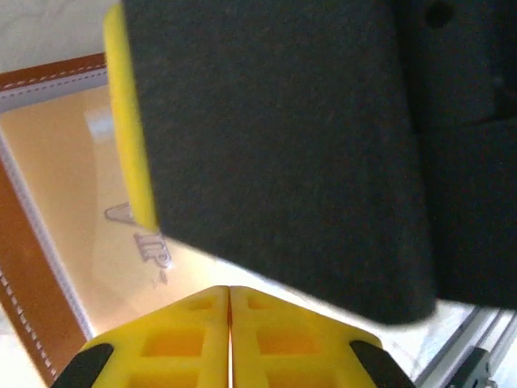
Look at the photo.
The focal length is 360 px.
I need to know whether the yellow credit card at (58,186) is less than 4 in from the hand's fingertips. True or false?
true
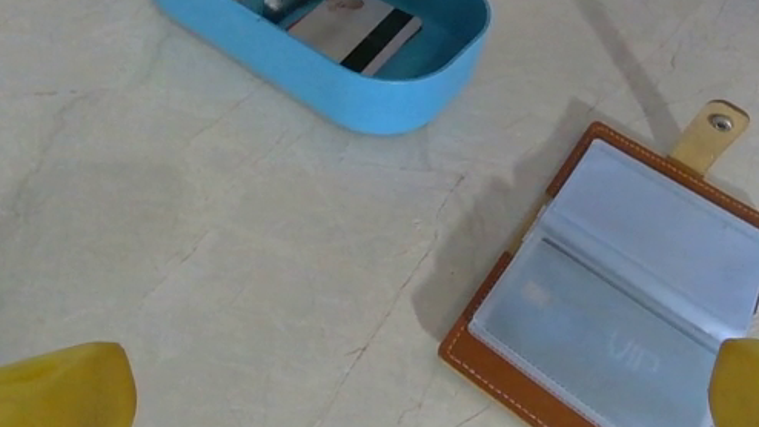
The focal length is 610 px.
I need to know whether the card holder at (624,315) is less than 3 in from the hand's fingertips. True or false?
false
